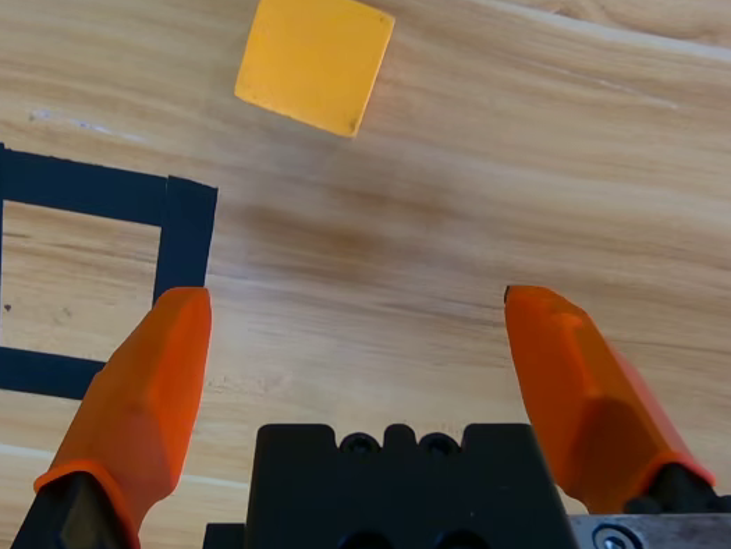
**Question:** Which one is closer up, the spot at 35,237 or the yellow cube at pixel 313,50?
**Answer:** the yellow cube at pixel 313,50

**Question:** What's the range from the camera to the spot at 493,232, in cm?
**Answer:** 22.3 centimetres

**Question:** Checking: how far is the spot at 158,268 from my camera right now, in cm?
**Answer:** 21.7 centimetres

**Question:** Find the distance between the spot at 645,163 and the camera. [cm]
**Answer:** 22.0 centimetres

